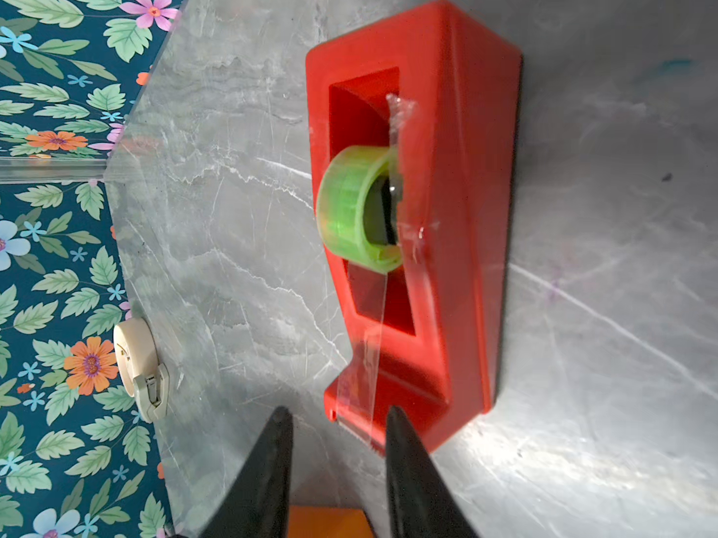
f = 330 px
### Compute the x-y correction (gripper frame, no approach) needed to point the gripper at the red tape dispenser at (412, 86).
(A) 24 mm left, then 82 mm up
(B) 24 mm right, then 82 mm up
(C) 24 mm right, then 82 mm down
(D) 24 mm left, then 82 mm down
B

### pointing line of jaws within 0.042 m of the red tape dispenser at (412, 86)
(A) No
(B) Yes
A

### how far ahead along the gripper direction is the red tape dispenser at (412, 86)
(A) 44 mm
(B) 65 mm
A

